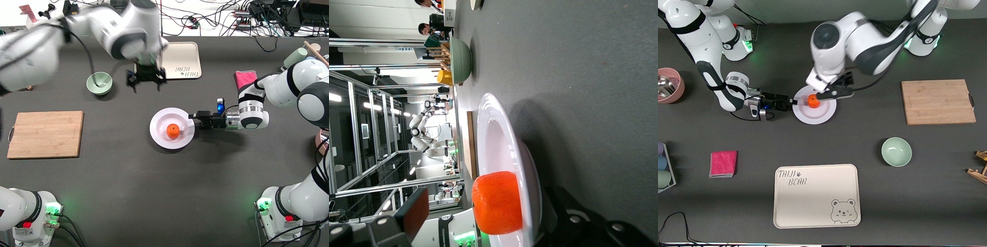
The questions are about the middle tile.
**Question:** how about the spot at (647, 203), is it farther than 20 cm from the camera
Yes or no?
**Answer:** No.

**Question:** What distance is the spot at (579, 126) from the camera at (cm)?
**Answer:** ~12.9 cm.

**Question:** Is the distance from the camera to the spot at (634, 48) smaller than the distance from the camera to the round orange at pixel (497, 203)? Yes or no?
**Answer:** Yes.

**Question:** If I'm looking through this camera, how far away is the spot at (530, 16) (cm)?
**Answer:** ~18.4 cm.

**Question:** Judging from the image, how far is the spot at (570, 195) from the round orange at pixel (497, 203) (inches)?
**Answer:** ~2.4 in.

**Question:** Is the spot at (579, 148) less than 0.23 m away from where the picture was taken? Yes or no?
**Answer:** Yes.

